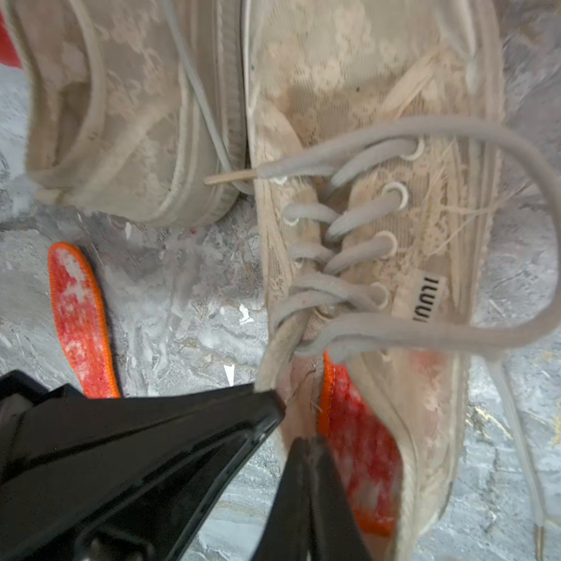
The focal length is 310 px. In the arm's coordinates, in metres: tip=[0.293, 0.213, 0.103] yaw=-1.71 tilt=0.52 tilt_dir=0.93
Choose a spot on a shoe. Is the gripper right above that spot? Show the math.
Shoe: at (374, 80)
Spot straight below the gripper: (386, 340)
Error right in the image ≈ -0.002 m
Error up in the image ≈ 0.112 m
Image right, in the arm's axes = (cos(yaw), sin(yaw)) = (cos(-1.71), sin(-1.71)) = (-0.139, -0.990)
Image up, in the arm's axes = (-sin(yaw), cos(yaw)) = (0.990, -0.139)
Move = error right × image right + error up × image up = -0.002 × (-0.139, -0.990) + 0.112 × (0.990, -0.139) = (0.111, -0.014) m
New position = tip + move = (0.293, 0.213) + (0.111, -0.014) = (0.404, 0.199) m
Distance to move = √(0.111² + (-0.014)²) = 0.112 m
Lined up (within 0.02 m)? 0.112 ≥ 0.02, so no
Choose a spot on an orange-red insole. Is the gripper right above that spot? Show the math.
Orange-red insole: at (78, 308)
Spot straight below the gripper: (386, 340)
Error right in the image ≈ -0.283 m
Error up in the image ≈ -0.021 m (measured in the arm's xy plane; from this camera angle, the point appears above the landing spot)
Image right, in the arm's axes = (cos(yaw), sin(yaw)) = (cos(-1.71), sin(-1.71)) = (-0.139, -0.990)
Image up, in the arm's axes = (-sin(yaw), cos(yaw)) = (0.990, -0.139)
Move = error right × image right + error up × image up = -0.283 × (-0.139, -0.990) + (-0.021) × (0.990, -0.139) = (0.019, 0.283) m
New position = tip + move = (0.293, 0.213) + (0.019, 0.283) = (0.312, 0.496) m
Distance to move = √(0.019² + 0.283²) = 0.284 m
Lined up (within 0.02 m)? 0.284 ≥ 0.02, so no
